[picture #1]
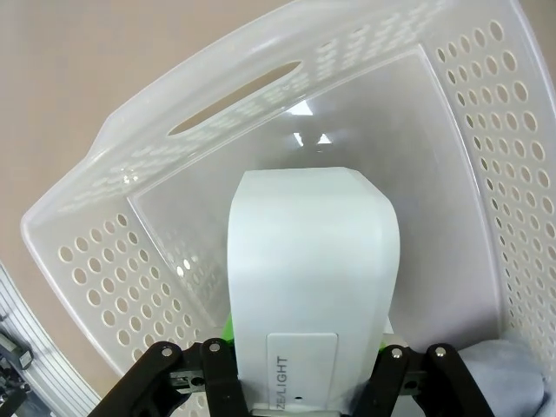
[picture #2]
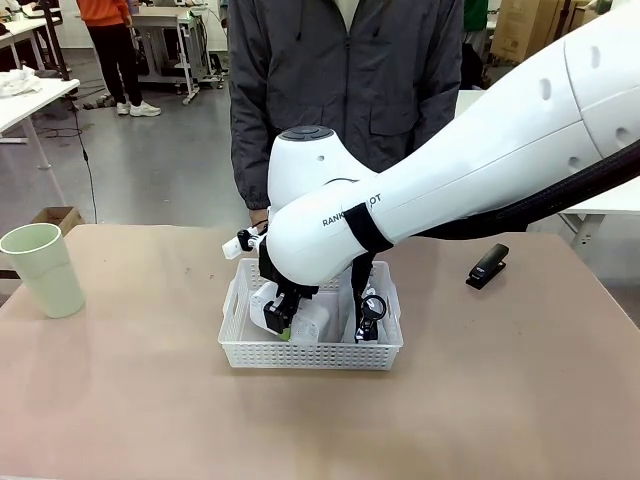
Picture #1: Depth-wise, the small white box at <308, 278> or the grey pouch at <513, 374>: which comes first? The small white box
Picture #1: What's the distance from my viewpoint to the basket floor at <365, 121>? 6.1 inches
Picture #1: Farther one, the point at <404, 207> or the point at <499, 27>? The point at <404, 207>
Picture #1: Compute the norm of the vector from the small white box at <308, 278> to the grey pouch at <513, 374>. 6.5 inches
